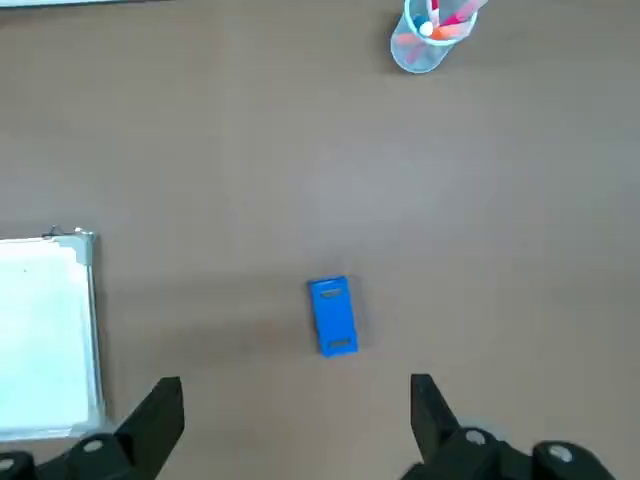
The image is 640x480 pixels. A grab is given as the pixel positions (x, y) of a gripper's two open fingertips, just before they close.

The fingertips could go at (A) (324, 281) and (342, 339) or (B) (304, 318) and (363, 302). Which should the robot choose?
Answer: B

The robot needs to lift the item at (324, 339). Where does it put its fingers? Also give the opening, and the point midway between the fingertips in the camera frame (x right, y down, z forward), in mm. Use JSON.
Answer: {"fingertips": [[309, 318], [358, 310]], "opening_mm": 73, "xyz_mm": [19, 107, 571]}

